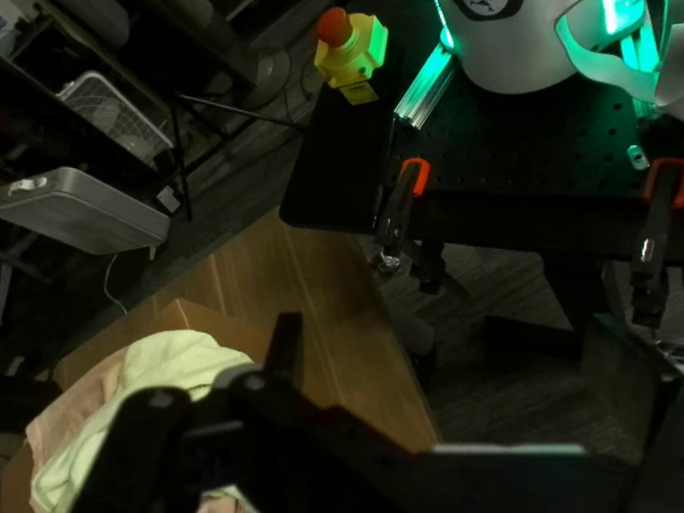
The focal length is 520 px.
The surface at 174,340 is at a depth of 595 mm.
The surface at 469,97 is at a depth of 547 mm.
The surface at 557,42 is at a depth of 457 mm.
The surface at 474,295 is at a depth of 1523 mm.
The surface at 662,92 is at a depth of 339 mm.
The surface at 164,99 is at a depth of 2299 mm.
